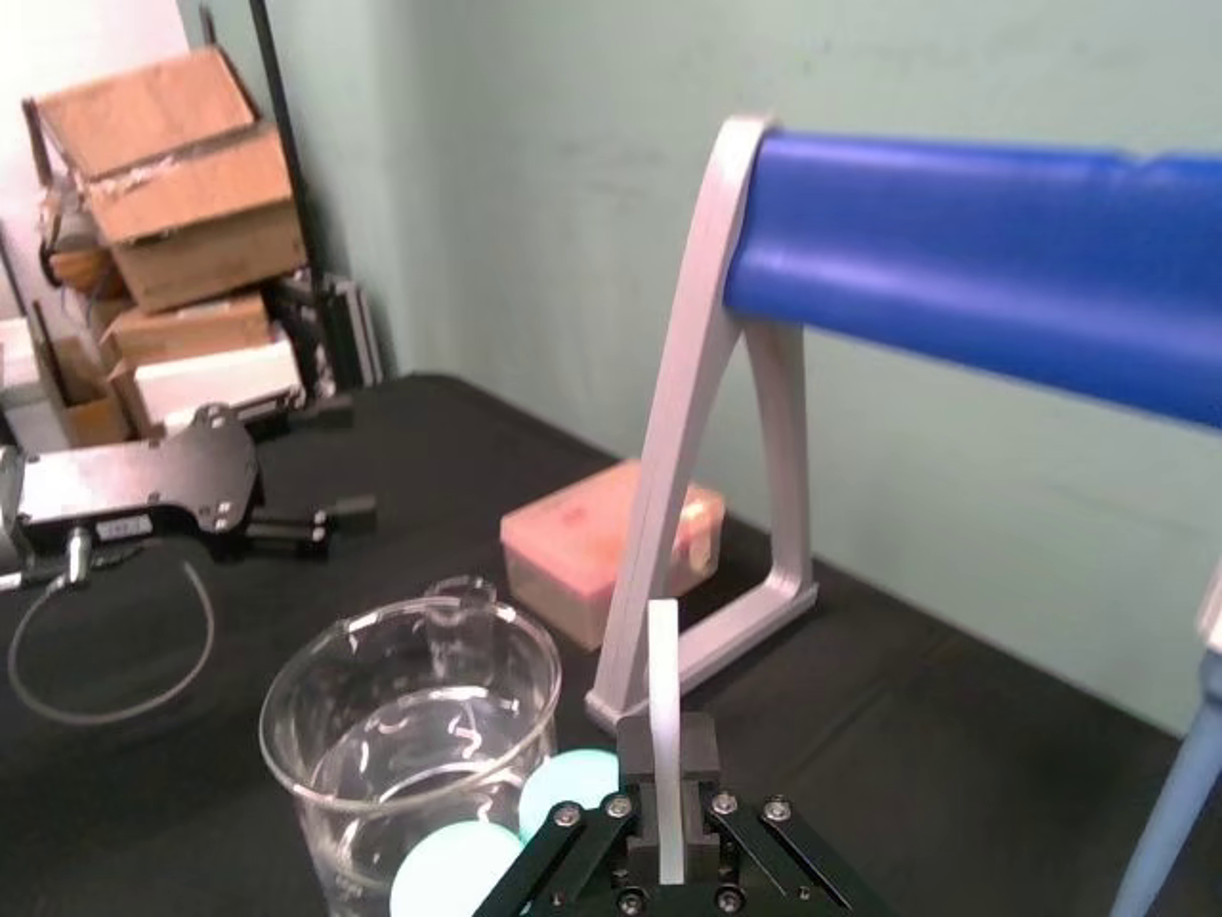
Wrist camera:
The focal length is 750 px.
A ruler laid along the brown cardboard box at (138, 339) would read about 13.0 in.
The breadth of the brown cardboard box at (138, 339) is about 4.0 in.
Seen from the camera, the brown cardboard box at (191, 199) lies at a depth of 59.6 in.
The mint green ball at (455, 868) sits 7.1 in from the camera.
